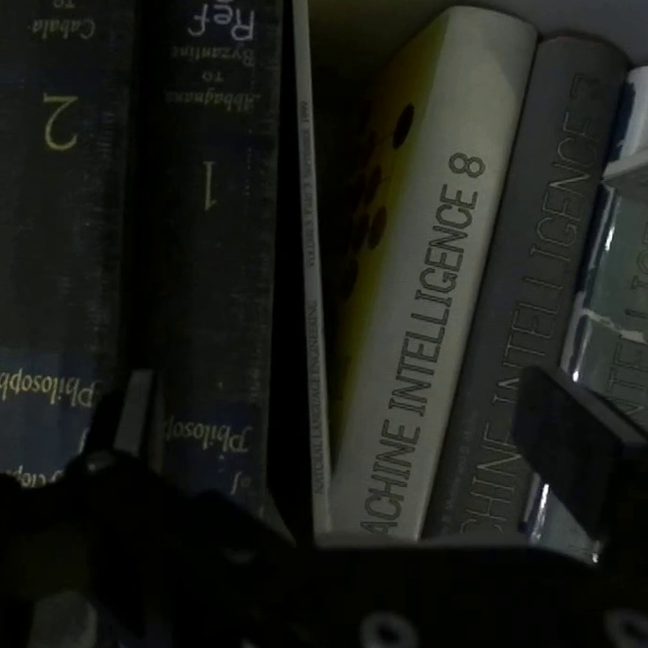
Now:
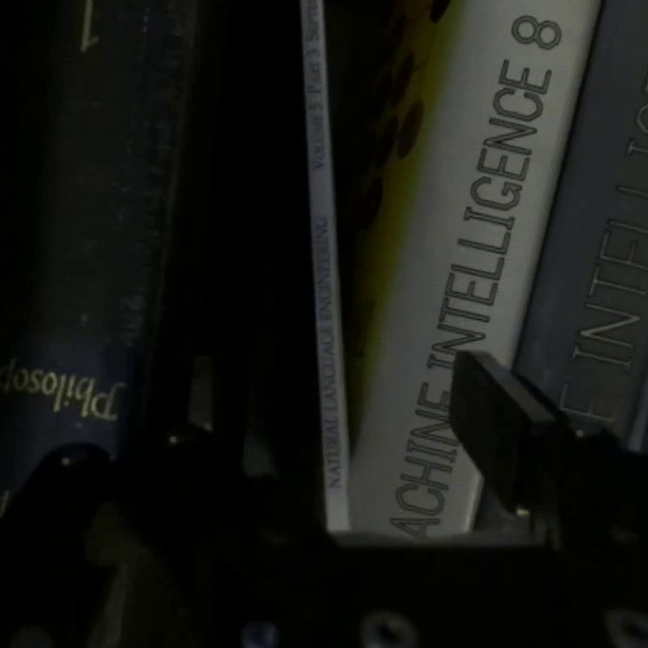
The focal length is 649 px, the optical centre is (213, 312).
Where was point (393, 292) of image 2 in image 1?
[364, 350]
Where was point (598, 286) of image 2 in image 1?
[511, 349]
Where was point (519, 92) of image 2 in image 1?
[454, 207]
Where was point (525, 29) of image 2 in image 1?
[458, 163]
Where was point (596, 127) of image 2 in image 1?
[509, 234]
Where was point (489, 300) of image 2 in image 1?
[433, 358]
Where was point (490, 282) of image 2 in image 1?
[434, 345]
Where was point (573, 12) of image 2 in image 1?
[492, 152]
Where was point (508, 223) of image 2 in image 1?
[447, 302]
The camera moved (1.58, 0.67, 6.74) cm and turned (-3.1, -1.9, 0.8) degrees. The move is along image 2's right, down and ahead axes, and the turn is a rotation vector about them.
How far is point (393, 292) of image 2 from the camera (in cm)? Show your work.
In image 1: (364, 350)
Lens distortion: small
Without the rotation = (364, 350) rotated by (3.1, 1.9, -0.8) degrees = (387, 313)
Disparity in y = 313 - 292 = 21 px
Pixels from centre = 313 - 312 = 1 px
Depth = (focal length * move down - pixels from centre * move ahead) / disparity = (649 * 0.67 - 1 * 6.74) / 21 = (434.83 - 6.74) / 21 = 428.09 / 21 = 20.4 cm
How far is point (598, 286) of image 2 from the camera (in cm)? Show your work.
In image 1: (511, 349)
Lens distortion: small
Without the rotation = (511, 349) rotated by (3.1, 1.9, -0.8) degrees = (537, 310)
Disparity in x = 537 - 598 = -61 px
Pixels from centre = 537 - 213 = 324 px
Depth = (focal length * move right - pixels from centre * move ahead) / disparity = (649 * 1.58 - 324 * 6.74) / (-61) = (1025.42 - 2183.76) / (-61) = -1158.34 / (-61) = 19.0 cm
